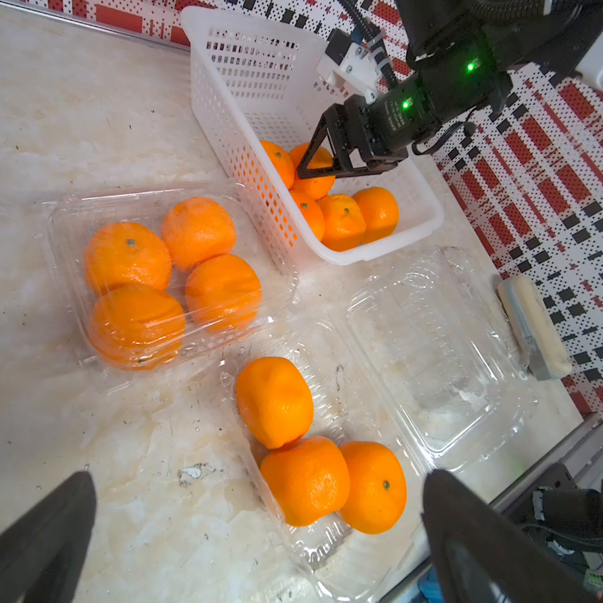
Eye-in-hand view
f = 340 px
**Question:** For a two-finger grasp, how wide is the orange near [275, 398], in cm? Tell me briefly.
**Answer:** The orange near [275, 398]: about 6.1 centimeters.

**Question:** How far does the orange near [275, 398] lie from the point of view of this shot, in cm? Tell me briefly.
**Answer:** Somewhere near 27.6 centimeters.

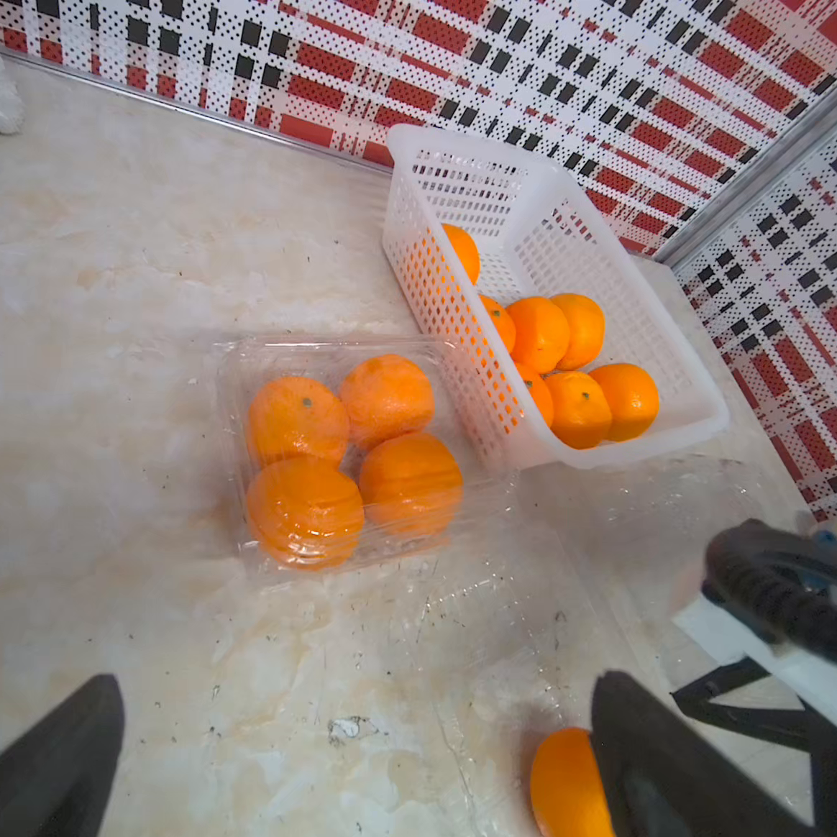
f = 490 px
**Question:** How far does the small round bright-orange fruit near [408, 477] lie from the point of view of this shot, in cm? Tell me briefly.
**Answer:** Somewhere near 33.6 centimeters.

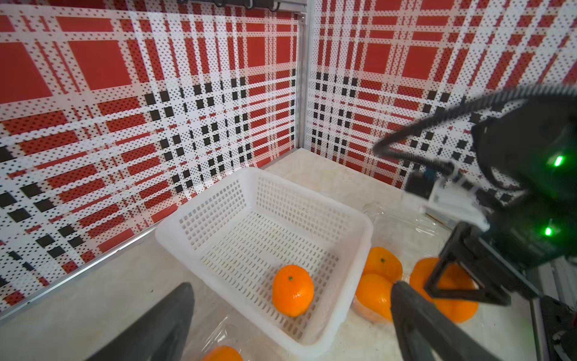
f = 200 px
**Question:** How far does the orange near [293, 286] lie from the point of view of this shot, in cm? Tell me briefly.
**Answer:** Somewhere near 33.7 centimeters.

